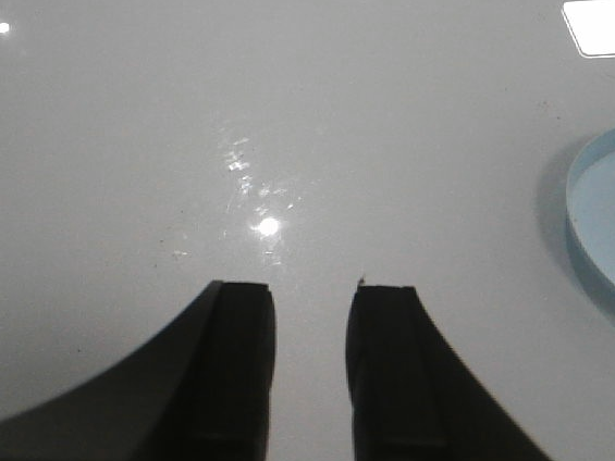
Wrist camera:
A string stretched from the surface at (359, 10) to the surface at (94, 10) would measure 0.28 meters.
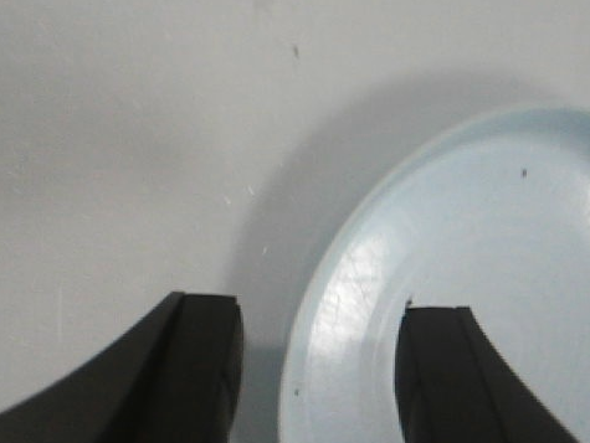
A string stretched from the surface at (549, 215) to the surface at (314, 401) would measure 0.12 meters.
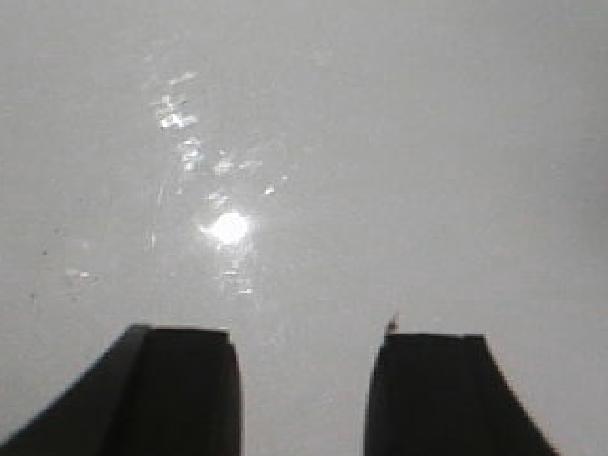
A string stretched from the surface at (432, 323) to the surface at (137, 369) would measure 0.30 meters.
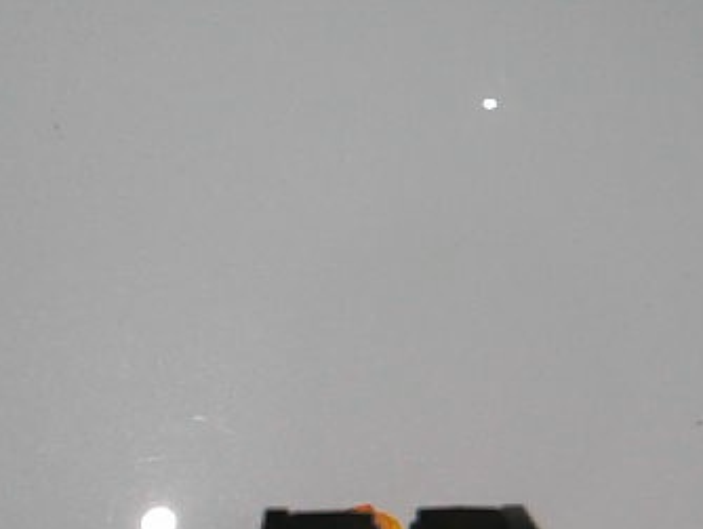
A string stretched from the surface at (638, 85) to the surface at (270, 62) would measure 0.22 meters.
